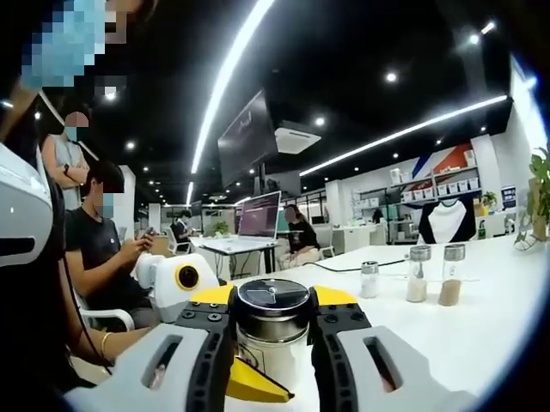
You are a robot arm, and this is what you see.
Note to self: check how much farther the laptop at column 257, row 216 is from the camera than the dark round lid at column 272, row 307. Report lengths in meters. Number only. 0.89
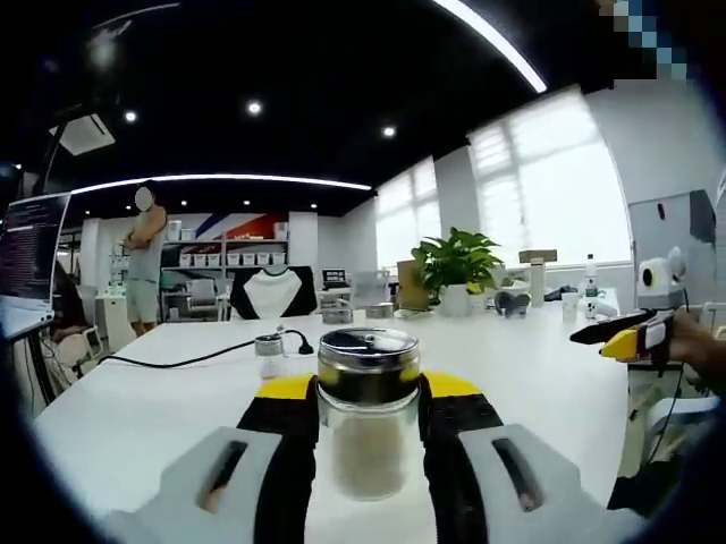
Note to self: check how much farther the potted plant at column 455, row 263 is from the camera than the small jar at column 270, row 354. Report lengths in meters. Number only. 0.59
